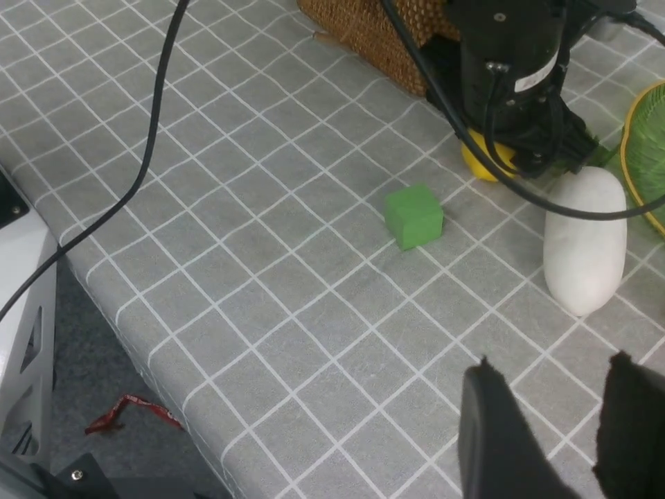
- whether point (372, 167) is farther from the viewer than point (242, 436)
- Yes.
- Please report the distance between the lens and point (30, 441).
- 598 mm.
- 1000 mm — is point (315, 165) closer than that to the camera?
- Yes.
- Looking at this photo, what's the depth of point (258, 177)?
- 561 mm.
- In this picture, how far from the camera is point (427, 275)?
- 497 mm.
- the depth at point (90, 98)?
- 628 mm.
